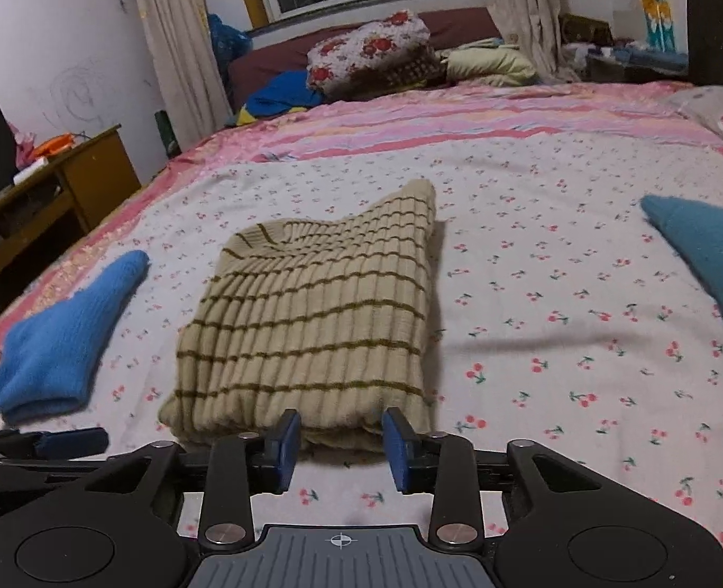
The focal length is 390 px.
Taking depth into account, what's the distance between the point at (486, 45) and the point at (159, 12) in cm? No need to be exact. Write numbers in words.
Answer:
one hundred eighty-nine centimetres
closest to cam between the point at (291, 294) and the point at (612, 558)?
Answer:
the point at (612, 558)
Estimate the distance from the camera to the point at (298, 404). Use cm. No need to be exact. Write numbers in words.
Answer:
twenty-two centimetres
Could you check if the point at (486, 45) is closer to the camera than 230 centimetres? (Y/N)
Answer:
Y
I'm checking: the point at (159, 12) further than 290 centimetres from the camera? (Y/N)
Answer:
N
